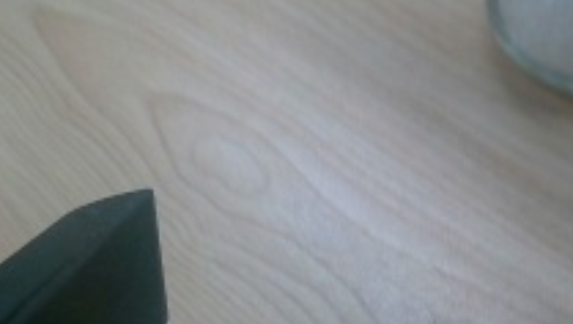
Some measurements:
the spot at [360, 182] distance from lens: 136 millimetres
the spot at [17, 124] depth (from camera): 163 millimetres
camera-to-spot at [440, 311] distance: 119 millimetres
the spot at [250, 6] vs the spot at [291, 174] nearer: The spot at [291, 174]
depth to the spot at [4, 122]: 164 millimetres
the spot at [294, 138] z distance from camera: 145 millimetres
